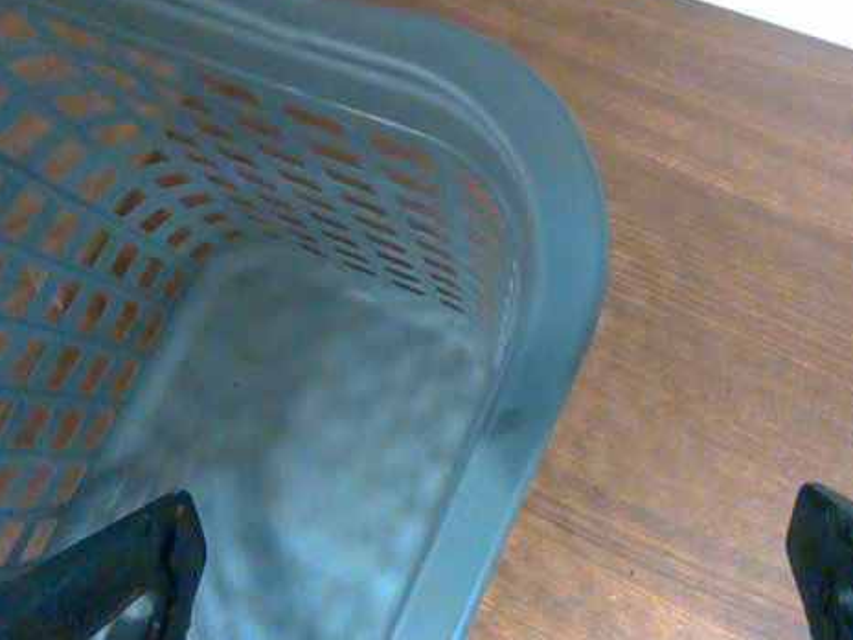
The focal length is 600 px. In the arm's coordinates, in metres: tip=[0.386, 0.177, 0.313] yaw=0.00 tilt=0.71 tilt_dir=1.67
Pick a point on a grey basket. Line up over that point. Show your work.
Grey basket: at (260, 199)
Going straight down, the gripper lands at: (509, 505)
Error right in the image ≈ -0.154 m
Error up in the image ≈ 0.152 m
Image right, in the arm's axes = (cos(yaw), sin(yaw)) = (cos(0.00), sin(0.00)) = (1.000, 0.000)
Image up, in the arm's axes = (-sin(yaw), cos(yaw)) = (0.000, 1.000)
Move = error right * image right + error up * image up = -0.154 * (1.000, 0.000) + 0.152 * (0.000, 1.000) = (-0.154, 0.152) m
Goal = tip + move = (0.386, 0.177) + (-0.154, 0.152) = (0.232, 0.329) m
Distance to move = sqrt((-0.154)^2 + 0.152^2) = 0.216 m
Already lined up (within 0.02 m)? 0.216 >= 0.02, so no
